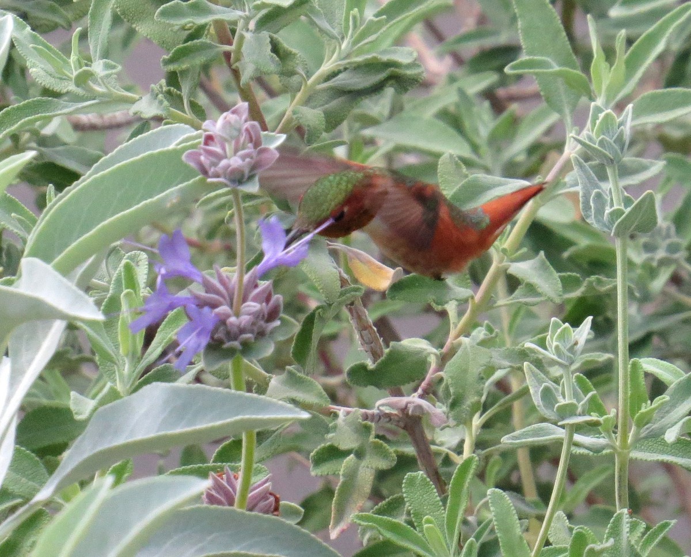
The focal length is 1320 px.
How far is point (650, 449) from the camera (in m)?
0.428
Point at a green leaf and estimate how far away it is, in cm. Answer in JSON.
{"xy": [167, 426], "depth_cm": 34.3}
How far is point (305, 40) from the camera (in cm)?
57.4
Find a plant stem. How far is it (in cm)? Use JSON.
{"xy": [621, 355], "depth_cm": 39.7}
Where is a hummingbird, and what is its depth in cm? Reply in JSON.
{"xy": [390, 210], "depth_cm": 47.6}
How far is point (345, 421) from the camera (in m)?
0.428
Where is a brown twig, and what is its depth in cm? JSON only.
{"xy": [407, 419], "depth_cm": 43.8}
